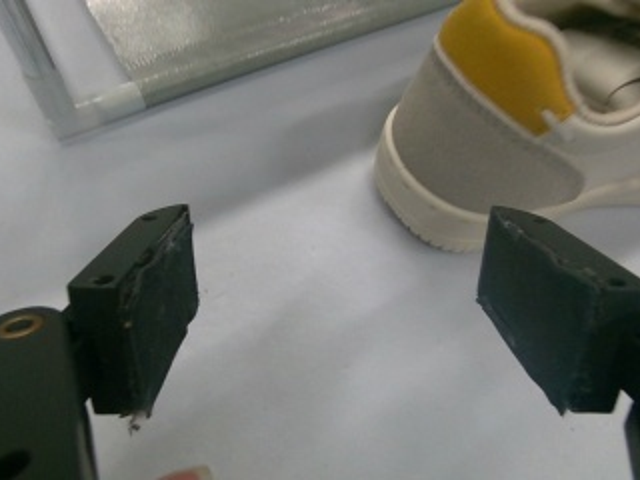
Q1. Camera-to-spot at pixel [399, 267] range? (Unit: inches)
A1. 5.8

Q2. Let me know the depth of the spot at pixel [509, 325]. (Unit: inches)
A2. 3.7

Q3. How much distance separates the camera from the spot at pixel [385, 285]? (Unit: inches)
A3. 5.6

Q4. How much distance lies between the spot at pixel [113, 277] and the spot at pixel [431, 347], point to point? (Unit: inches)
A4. 3.8

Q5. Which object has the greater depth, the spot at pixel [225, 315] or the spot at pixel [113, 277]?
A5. spot at pixel [225, 315]

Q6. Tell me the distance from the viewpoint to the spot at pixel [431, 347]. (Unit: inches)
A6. 5.2

